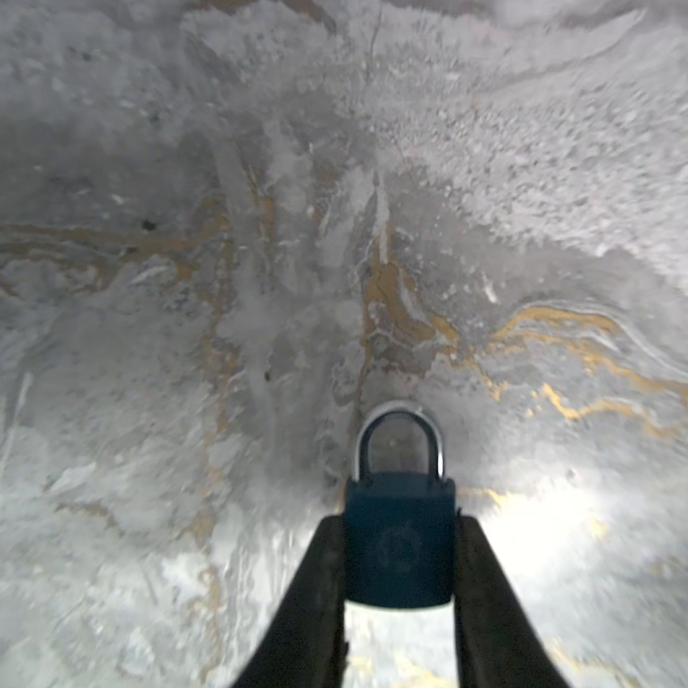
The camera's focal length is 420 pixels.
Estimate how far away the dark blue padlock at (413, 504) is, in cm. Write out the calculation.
Actual span ~ 2.4 cm
Edges: (344, 503), (455, 506)
Span in pixels = sqrt((455 - 344)**2 + (506 - 503)**2) = 111 px
Depth = focal length * actual span / span in pixels = 420 * 2.4 / 111 = 9.1 cm
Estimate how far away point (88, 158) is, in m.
0.110
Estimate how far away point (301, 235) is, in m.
0.111
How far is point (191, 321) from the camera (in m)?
0.113
